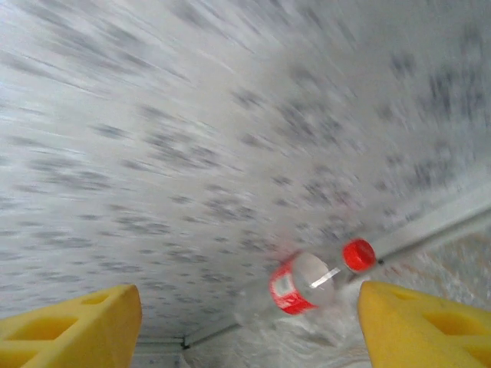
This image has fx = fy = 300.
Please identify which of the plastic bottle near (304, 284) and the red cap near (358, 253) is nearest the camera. That would be the red cap.
